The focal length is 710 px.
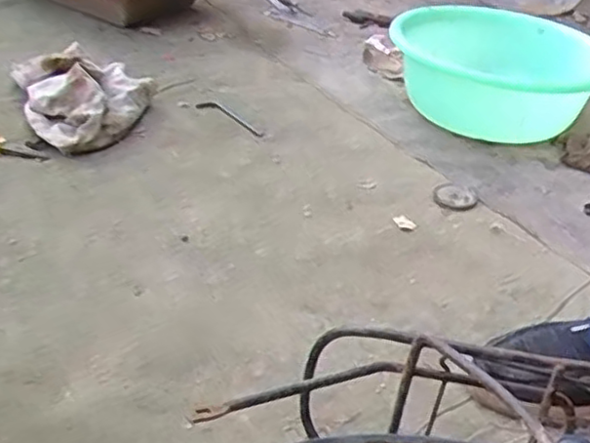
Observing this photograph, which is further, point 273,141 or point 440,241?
point 273,141

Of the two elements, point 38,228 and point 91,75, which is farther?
point 91,75

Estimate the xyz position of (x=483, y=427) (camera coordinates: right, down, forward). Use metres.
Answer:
(0.169, 0.185, 0.634)

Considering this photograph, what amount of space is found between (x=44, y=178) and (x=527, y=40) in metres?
0.82

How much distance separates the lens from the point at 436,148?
1.09m

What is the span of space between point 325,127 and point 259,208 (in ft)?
0.96

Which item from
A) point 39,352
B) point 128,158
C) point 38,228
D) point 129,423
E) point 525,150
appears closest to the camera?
point 129,423

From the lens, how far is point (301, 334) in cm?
71.8

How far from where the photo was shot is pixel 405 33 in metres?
1.13

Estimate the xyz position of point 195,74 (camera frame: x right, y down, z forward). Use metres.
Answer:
(-0.172, -0.255, 1.239)

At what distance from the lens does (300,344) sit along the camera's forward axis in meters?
0.71

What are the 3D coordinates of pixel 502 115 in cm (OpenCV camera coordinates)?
(34.1, -17.4, 116.1)

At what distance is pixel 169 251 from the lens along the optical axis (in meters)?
0.81

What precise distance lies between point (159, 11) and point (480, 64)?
24.67 inches

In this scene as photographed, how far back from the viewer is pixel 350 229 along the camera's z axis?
88.4cm

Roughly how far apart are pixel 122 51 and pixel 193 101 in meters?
0.27

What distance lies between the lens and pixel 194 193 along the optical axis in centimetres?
92.3

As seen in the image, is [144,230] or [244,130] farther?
[244,130]

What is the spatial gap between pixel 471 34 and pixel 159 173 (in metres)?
0.58

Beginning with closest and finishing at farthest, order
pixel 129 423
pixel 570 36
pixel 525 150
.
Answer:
pixel 129 423 → pixel 525 150 → pixel 570 36

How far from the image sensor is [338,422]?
63.0 centimetres

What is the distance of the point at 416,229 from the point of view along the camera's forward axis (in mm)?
894

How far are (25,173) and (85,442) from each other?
0.44 metres
